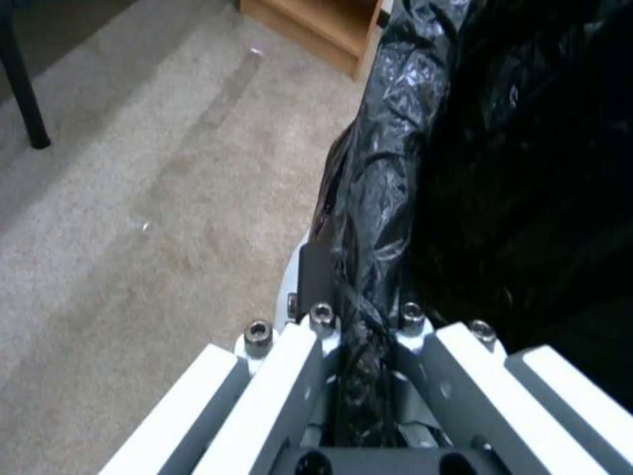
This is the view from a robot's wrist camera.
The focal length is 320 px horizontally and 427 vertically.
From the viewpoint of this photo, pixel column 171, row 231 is 568 millimeters away.
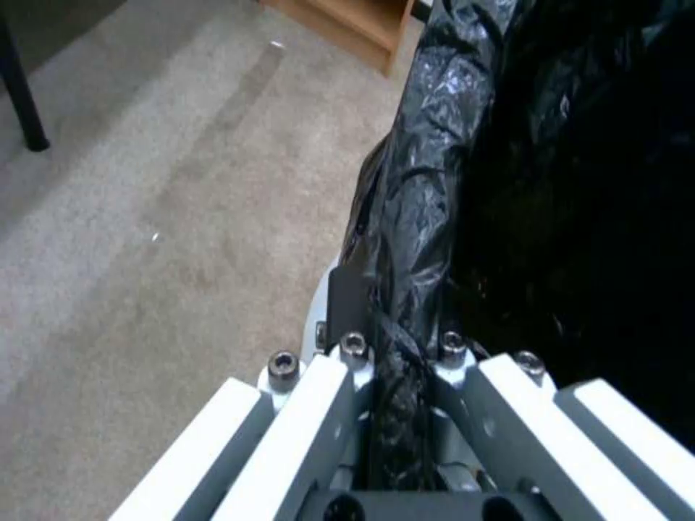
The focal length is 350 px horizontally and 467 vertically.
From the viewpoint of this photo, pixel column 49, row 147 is 568 millimeters away.
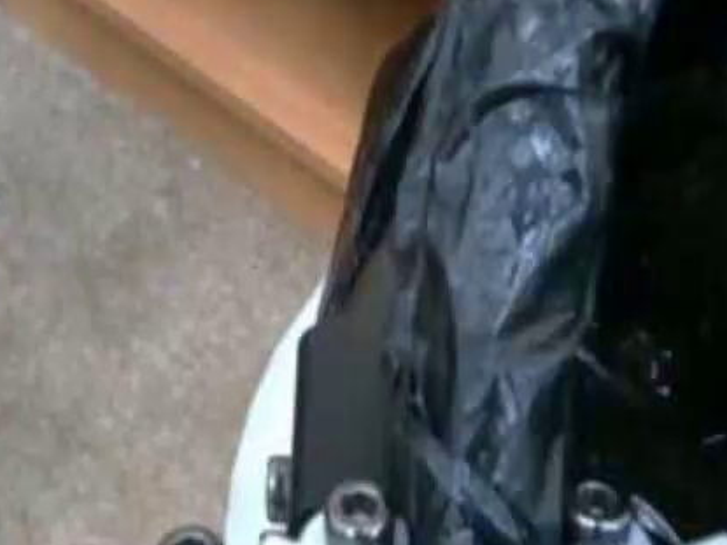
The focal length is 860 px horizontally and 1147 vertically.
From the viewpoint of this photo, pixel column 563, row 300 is 100 millimeters away.
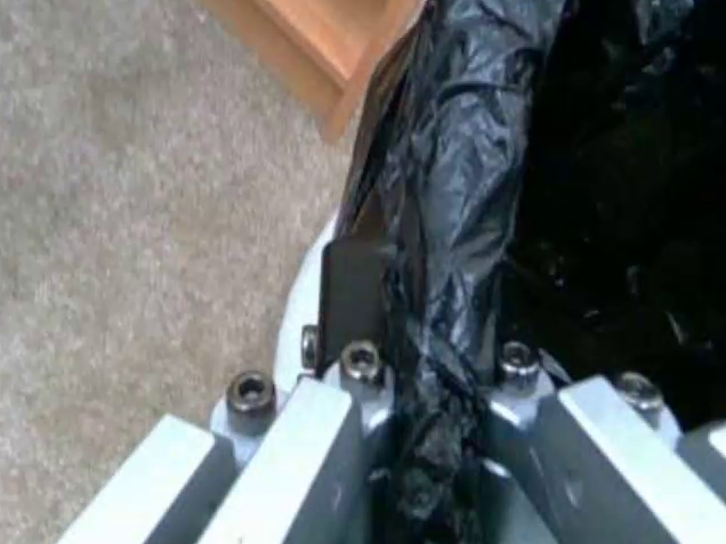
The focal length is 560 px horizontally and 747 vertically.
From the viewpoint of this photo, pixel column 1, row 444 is 366 millimeters away.
